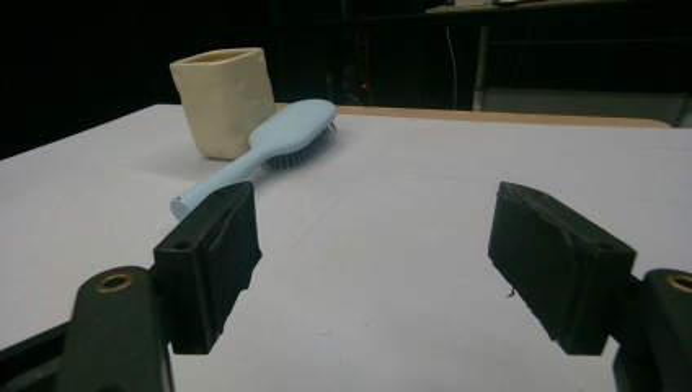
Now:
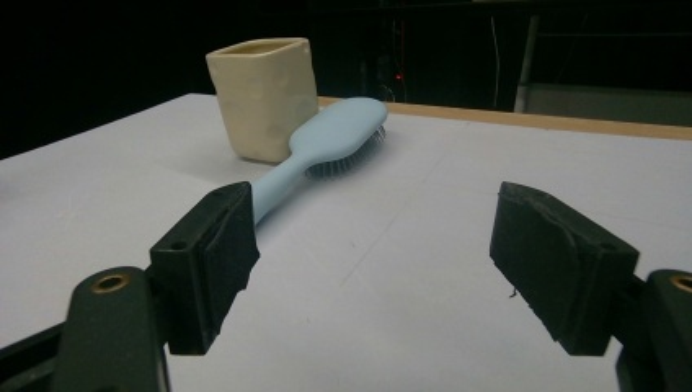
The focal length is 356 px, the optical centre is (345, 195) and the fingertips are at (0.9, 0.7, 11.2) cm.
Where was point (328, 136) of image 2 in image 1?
[283, 133]
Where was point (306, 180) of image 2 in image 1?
[264, 171]
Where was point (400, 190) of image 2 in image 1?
[347, 175]
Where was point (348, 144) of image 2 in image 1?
[300, 139]
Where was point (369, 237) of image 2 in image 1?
[317, 213]
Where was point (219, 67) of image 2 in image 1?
[182, 75]
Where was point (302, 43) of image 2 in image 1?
[257, 52]
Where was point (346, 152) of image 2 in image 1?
[299, 146]
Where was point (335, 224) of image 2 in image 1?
[288, 205]
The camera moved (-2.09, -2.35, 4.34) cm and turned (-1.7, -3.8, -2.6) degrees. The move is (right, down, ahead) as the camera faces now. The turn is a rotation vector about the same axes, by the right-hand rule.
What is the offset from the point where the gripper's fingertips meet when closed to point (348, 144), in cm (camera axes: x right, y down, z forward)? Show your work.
Match in image 1: (300, 139)
Lens distortion: small
Without the rotation = (300, 139) rotated by (1.7, 3.8, 2.6) degrees = (326, 127)
Parallax in x = 326 - 348 = -22 px
Pixels from centre = 326 - 345 = -19 px
Depth = (focal length · move right - pixels from centre · move ahead) / parallax = (356 · (-2.09) - (-19) · 4.34) / (-22) = (-744.04 - (-82.46)) / (-22) = -661.58 / (-22) = 30.1 cm
Right of the camera = (x - centre x) · depth / focal length = (348 - 345) · 30.1 / 356 = 0.3 cm
Down from the camera = (y - centre y) · depth / focal length = (144 - 195) · 30.1 / 356 = -4.3 cm
Offset = (right, down, depth) - fingertips = (0.3, -4.3, 30.1) - (0.9, 0.7, 11.2) = (-0.6, -5.0, 18.9) cm
Between the fingers? no
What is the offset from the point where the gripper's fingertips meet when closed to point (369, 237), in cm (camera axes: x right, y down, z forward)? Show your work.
Match in image 1: (317, 213)
Lens distortion: small
Without the rotation = (317, 213) rotated by (1.7, 3.8, 2.6) degrees = (340, 202)
Parallax in y = 202 - 237 = -35 px
Pixels from centre = 202 - 195 = 7 px
Depth = (focal length · move down - pixels from centre · move ahead) / parallax = (356 · (-2.35) - 7 · 4.34) / (-35) = (-836.6 - 30.38) / (-35) = -866.98 / (-35) = 24.8 cm
Right of the camera = (x - centre x) · depth / focal length = (369 - 345) · 24.8 / 356 = 1.7 cm
Down from the camera = (y - centre y) · depth / focal length = (237 - 195) · 24.8 / 356 = 2.9 cm
Offset = (right, down, depth) - fingertips = (1.7, 2.9, 24.8) - (0.9, 0.7, 11.2) = (0.8, 2.2, 13.6) cm
Between the fingers? no
